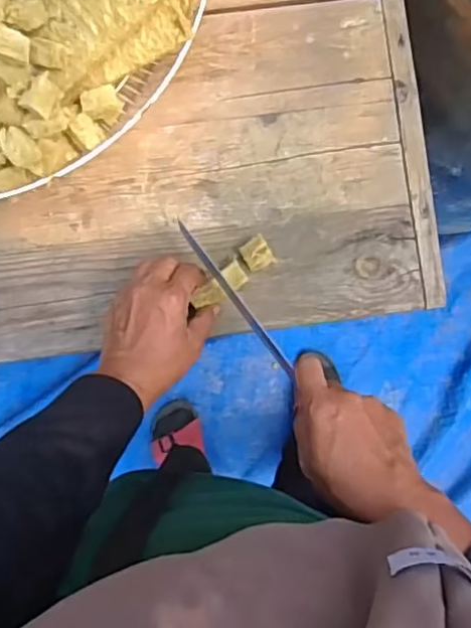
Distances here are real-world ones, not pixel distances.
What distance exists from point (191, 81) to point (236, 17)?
71 millimetres

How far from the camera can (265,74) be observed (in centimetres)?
54.3

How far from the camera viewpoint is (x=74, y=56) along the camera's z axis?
475 millimetres

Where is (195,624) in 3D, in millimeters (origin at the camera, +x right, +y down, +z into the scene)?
(-15, 114, 235)

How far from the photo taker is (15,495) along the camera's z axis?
0.343 m

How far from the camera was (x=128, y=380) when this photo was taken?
0.437 metres

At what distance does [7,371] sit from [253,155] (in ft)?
2.902

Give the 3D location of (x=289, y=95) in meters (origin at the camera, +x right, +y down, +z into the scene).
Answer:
(0.048, -0.197, 0.545)

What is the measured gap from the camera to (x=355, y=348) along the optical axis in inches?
50.14

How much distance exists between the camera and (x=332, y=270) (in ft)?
1.767

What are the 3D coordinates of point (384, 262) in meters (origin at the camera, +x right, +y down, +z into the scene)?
(0.131, -0.046, 0.538)

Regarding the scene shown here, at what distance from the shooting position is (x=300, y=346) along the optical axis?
4.224ft

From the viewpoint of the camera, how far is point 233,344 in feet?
4.102

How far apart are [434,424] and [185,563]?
3.585ft

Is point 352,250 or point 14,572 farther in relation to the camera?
point 352,250

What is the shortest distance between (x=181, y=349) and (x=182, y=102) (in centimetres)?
23.1

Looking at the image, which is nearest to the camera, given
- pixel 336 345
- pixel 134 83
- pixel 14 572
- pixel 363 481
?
pixel 14 572

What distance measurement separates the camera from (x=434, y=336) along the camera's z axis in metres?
1.310

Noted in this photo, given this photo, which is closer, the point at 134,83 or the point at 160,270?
the point at 160,270

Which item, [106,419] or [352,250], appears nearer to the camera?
[106,419]

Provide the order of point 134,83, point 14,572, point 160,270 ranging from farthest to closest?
point 134,83 > point 160,270 > point 14,572

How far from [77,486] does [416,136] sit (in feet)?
1.327

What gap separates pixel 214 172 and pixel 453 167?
0.334 meters
